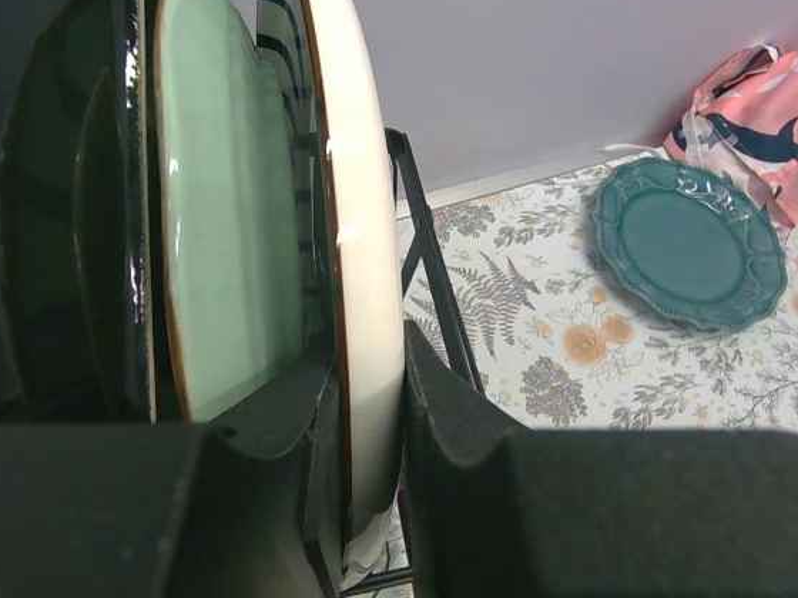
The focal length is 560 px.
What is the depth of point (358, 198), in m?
0.10
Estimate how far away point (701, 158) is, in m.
0.62
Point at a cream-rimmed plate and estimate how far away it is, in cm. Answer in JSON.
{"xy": [308, 27], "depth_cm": 11.2}
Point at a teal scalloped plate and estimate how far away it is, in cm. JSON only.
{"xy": [684, 241], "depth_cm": 58.0}
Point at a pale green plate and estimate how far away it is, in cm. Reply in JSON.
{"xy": [232, 256], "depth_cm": 11.0}
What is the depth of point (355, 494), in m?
0.10
